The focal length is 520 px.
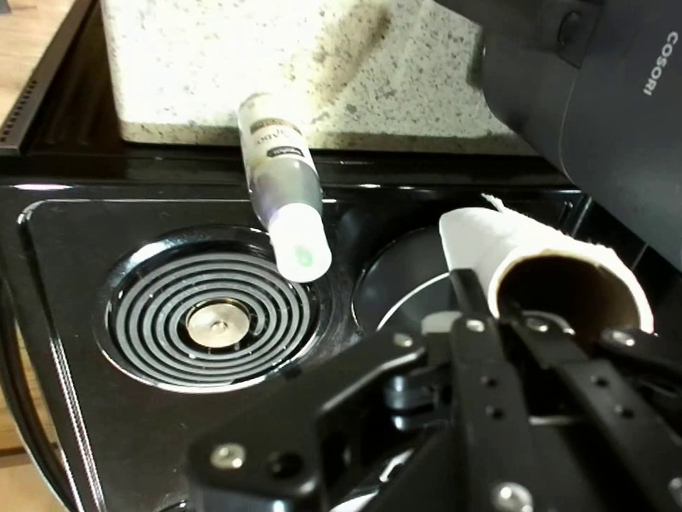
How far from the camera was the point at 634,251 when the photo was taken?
510 millimetres

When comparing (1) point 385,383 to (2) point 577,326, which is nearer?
(1) point 385,383

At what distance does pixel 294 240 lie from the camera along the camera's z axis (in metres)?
0.335

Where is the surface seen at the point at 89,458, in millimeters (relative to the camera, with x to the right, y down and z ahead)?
(-298, 242, 651)

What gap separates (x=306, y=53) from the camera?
0.464m

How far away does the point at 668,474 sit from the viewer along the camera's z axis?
69 millimetres

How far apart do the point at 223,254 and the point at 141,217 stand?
78mm

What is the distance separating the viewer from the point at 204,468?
0.276 ft

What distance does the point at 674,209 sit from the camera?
0.962 feet

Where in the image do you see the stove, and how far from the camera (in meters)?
(128, 426), 0.633 meters

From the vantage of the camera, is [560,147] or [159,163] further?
[159,163]

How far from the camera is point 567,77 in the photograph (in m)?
0.365

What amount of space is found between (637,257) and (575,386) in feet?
1.595

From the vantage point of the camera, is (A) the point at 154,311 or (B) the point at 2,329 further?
(B) the point at 2,329

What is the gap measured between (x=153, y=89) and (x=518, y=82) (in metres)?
0.311

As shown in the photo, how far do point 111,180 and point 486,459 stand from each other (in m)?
0.435

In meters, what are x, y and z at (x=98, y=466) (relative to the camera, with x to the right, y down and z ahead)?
(-0.296, 0.259, 0.668)

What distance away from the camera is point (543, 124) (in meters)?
0.411
